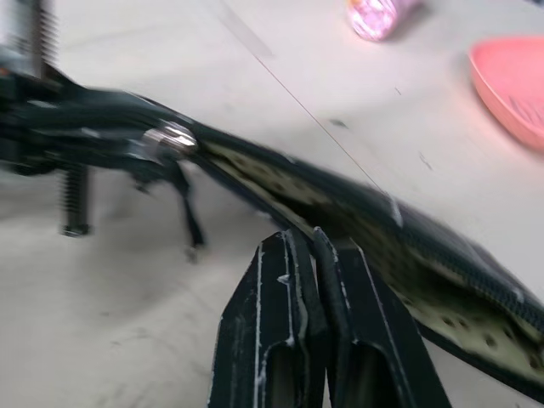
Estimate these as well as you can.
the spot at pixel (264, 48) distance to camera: 34 cm
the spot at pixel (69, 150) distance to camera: 14 cm
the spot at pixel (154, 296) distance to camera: 19 cm
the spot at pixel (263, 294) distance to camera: 7 cm
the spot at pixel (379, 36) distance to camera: 34 cm
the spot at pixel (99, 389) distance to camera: 16 cm
